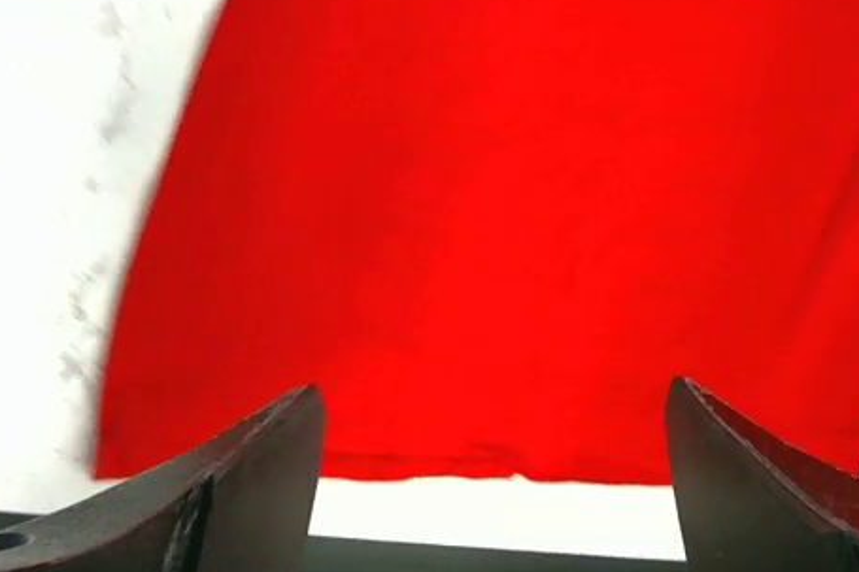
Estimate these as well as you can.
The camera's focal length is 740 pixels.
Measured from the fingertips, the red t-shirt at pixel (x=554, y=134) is 0.23 m away.
